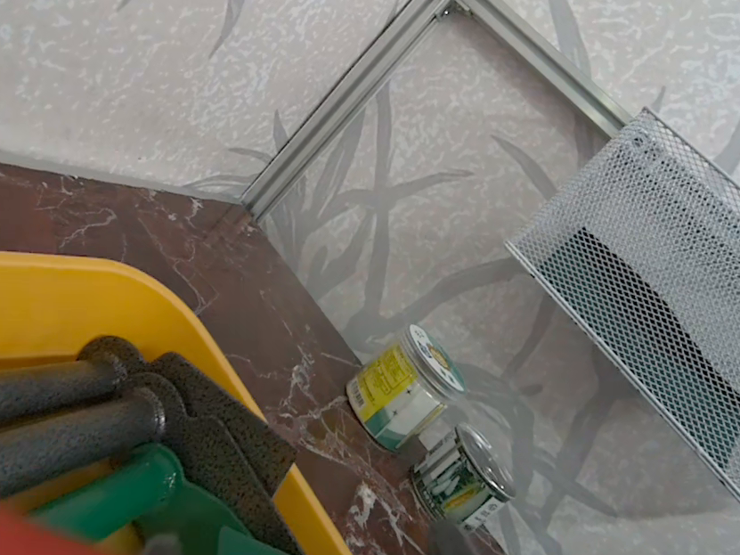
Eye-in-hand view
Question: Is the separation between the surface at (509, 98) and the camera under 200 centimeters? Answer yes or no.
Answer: Yes.

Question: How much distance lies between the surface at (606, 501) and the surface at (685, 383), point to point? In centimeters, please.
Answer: 18.7

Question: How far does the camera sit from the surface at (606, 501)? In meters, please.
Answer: 0.715

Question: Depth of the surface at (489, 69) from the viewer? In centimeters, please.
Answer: 73.2

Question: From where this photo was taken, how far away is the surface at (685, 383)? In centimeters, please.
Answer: 59.3

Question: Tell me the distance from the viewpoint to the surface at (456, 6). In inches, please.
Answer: 28.6

